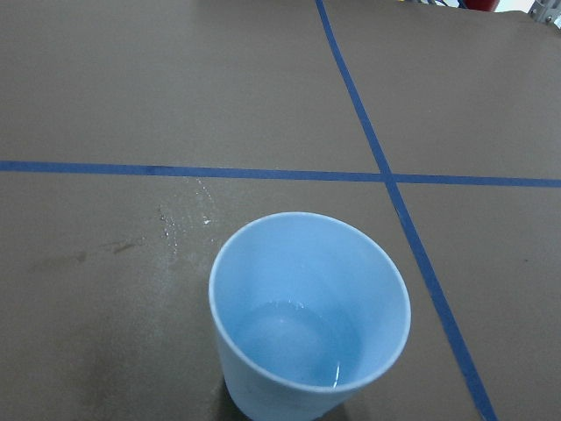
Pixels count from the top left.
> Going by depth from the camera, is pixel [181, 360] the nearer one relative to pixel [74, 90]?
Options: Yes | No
Yes
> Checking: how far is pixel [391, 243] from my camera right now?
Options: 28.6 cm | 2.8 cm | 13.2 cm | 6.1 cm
28.6 cm
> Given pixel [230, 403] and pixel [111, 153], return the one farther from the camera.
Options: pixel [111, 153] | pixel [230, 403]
pixel [111, 153]
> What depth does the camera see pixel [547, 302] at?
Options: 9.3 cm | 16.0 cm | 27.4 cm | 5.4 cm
27.4 cm
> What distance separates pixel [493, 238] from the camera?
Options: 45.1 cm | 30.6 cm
30.6 cm
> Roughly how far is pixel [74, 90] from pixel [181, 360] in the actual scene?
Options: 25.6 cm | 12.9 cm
25.6 cm
